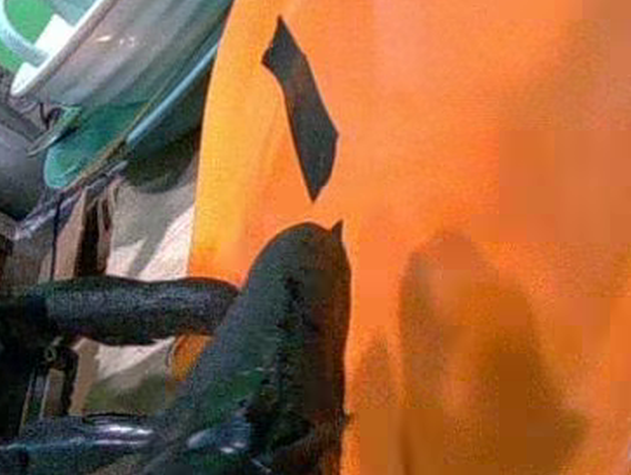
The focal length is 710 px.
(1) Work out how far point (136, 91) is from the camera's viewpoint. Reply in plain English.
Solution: I'd say 33.1 cm.
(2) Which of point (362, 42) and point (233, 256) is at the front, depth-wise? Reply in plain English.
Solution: It's point (362, 42).
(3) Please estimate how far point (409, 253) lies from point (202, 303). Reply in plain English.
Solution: It's about 10.8 cm.
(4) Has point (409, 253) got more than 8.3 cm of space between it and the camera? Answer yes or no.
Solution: Yes
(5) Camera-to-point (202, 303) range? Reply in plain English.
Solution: Its depth is about 21.4 cm.
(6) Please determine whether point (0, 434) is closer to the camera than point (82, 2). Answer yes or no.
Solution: Yes
